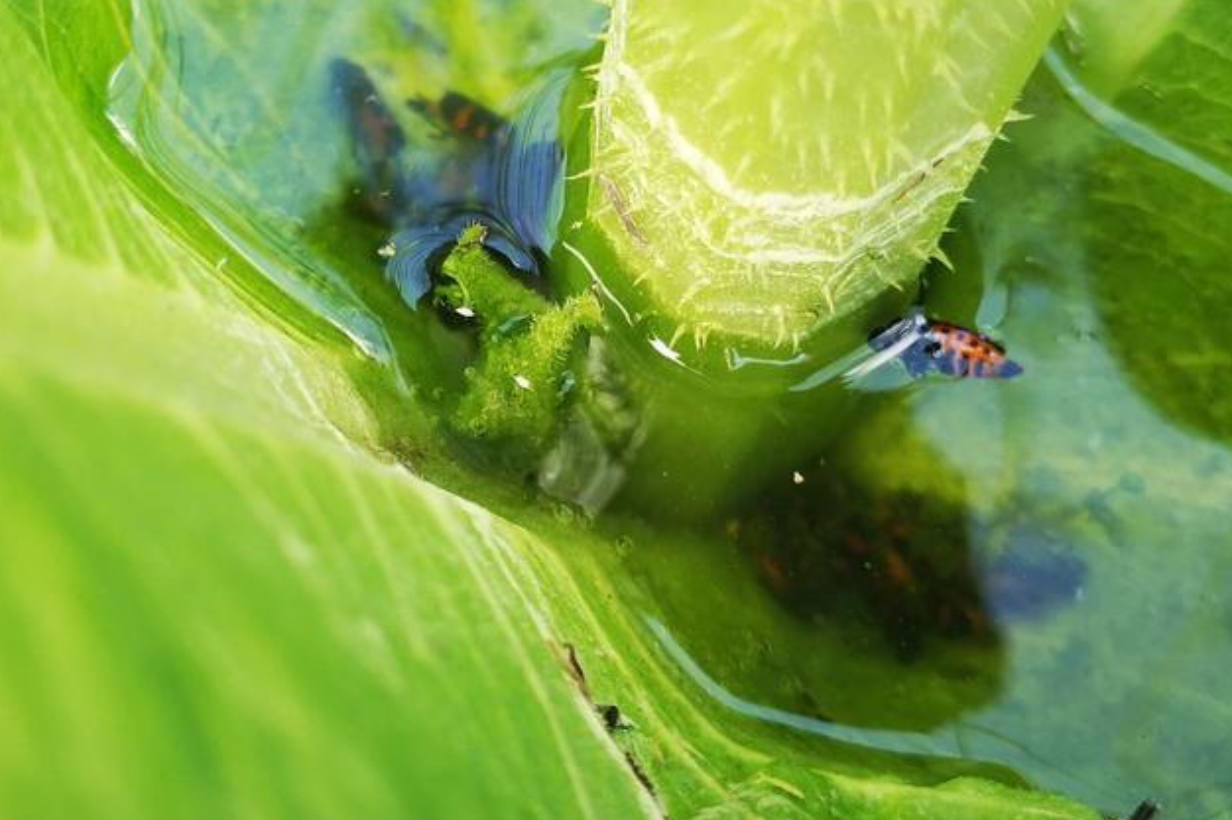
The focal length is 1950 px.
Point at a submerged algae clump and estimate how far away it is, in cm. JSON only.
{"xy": [516, 352], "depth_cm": 9.0}
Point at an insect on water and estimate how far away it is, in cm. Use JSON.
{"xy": [935, 351], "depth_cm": 9.6}
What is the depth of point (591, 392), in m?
0.092
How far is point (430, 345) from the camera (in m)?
0.095
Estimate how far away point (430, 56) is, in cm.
9.8
